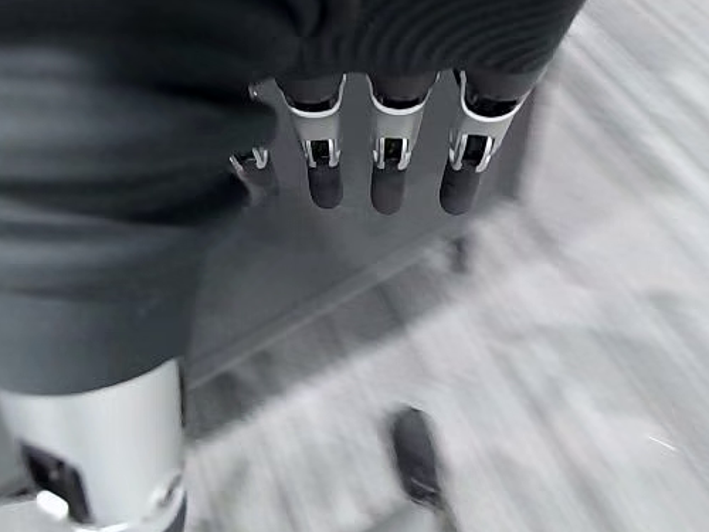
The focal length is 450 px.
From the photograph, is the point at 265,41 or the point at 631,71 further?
the point at 631,71

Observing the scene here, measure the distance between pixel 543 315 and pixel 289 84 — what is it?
0.586 m

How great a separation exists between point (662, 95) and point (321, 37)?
2.803 ft

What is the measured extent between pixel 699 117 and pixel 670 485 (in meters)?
0.547

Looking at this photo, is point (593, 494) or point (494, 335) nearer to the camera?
point (593, 494)

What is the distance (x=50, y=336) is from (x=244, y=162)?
8.5cm

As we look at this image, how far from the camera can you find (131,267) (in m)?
0.064

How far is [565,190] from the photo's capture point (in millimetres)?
700

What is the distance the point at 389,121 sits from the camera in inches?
6.05

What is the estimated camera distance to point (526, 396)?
1.938 ft

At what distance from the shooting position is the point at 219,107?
6.5cm

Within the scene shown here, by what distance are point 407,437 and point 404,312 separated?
18.4cm

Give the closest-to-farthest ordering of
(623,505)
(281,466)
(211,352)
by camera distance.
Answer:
(211,352) < (623,505) < (281,466)

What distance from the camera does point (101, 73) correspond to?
5.3 centimetres

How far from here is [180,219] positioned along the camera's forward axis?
68 mm

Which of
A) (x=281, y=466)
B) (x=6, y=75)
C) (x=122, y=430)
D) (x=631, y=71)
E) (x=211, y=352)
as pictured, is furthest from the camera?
(x=631, y=71)

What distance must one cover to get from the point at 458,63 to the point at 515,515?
59.5 centimetres

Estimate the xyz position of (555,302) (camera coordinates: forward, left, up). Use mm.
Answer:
(634, -285, -53)

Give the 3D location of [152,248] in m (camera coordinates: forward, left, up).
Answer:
(0.066, 0.029, 0.002)

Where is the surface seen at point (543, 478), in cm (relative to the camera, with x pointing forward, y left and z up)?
(54.7, -24.1, -27.0)

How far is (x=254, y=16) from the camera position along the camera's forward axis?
64mm

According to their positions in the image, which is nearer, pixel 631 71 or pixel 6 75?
pixel 6 75

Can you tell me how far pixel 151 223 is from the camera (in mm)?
65
